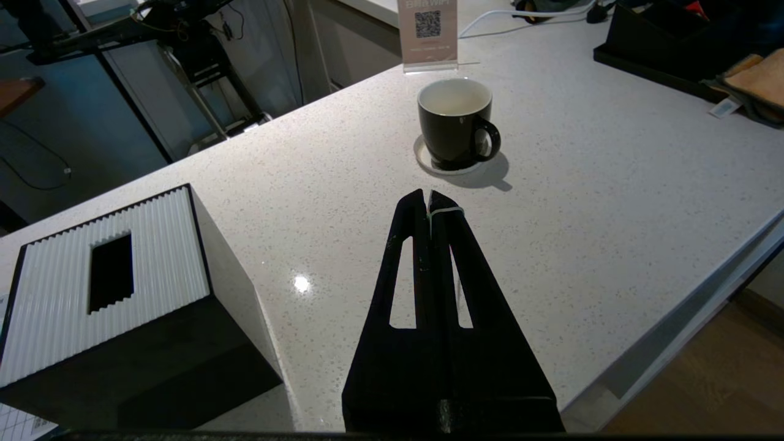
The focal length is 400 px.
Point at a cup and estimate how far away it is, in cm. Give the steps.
Location: (456, 98)
Edges: (450, 79), (467, 167)
Span in the image = sqrt((467 - 450)**2 + (167 - 79)**2) = 90 px
True span ~ 11.7 cm
Distance = focal length * true span / span in the image = 400 * 11.7 / 90 = 52.0 cm
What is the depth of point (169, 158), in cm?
165.3
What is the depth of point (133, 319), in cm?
25.4
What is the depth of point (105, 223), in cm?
32.0
